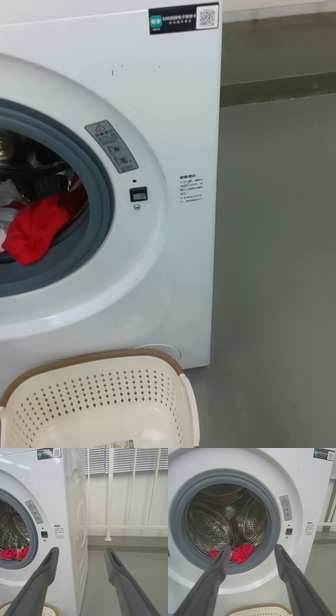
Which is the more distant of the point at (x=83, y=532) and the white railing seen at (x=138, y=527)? the white railing seen at (x=138, y=527)
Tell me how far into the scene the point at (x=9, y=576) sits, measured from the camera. 0.500 metres
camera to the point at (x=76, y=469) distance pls 0.445 metres
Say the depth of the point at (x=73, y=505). 0.407 metres
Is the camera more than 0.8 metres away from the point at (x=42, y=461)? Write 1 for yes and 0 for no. 0
